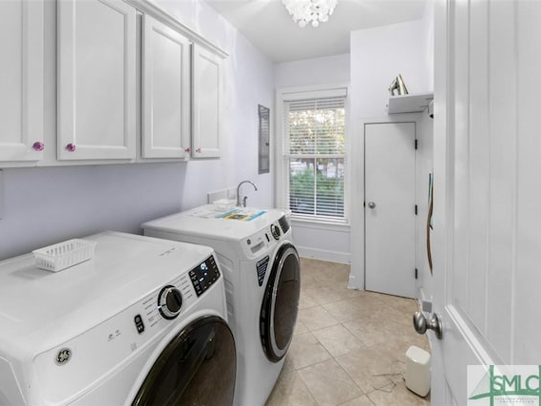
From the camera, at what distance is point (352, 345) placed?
2.30 meters

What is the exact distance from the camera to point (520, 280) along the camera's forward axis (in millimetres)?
468

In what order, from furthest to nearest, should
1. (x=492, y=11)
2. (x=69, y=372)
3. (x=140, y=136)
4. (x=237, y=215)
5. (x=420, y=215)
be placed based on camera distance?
(x=420, y=215) > (x=237, y=215) > (x=140, y=136) > (x=69, y=372) > (x=492, y=11)

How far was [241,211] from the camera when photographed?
2075 millimetres

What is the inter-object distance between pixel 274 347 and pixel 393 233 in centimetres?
200

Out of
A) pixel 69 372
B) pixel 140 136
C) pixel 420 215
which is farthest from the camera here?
pixel 420 215

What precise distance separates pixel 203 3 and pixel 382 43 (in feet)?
5.78

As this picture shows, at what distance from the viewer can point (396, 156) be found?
3.06m

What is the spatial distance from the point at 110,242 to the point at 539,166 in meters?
1.48

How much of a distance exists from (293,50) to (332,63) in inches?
21.2

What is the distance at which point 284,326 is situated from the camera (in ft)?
5.73

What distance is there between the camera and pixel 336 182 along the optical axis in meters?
4.10

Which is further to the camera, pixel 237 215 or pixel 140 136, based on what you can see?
pixel 237 215

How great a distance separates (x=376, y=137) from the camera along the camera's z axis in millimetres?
3132

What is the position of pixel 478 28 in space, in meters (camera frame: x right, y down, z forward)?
(0.40, -0.34, 0.60)

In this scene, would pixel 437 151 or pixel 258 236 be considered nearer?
pixel 437 151

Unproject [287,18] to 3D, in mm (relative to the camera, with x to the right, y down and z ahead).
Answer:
(158, -1733, 2874)

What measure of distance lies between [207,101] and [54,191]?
1.01m

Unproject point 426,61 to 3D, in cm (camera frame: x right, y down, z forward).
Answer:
(139, -127, 278)

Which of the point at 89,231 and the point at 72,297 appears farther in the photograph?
the point at 89,231

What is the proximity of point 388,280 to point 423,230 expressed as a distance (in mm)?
627

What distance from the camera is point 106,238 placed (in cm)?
147

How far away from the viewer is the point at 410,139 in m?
3.01
